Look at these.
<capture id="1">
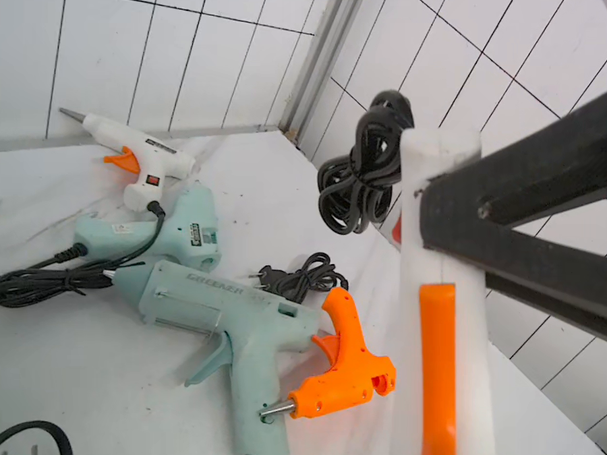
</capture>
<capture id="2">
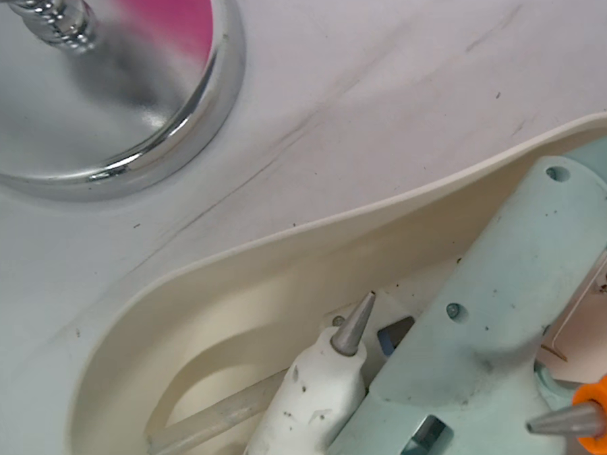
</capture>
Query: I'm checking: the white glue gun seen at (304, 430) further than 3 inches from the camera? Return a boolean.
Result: True
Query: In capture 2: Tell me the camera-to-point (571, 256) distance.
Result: 5.6 inches
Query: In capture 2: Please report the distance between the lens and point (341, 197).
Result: 9.4 inches
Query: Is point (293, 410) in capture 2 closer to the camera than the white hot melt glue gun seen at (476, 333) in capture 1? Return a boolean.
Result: False
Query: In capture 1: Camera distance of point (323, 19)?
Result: 26.1 inches
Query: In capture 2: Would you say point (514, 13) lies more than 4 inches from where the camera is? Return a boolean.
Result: True
